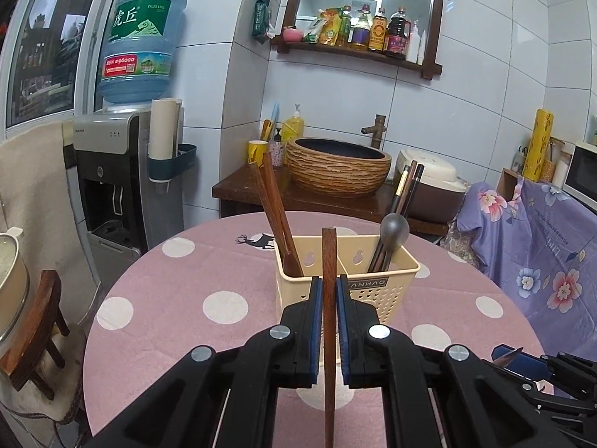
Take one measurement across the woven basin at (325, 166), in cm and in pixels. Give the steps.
True size ≈ 34.0 cm
Edges: (286, 159), (385, 177)
Apparent size = √((385 − 286)² + (177 − 159)²) = 101 px
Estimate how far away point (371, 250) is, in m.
0.301
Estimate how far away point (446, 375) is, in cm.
6.0
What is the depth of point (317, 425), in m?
0.206
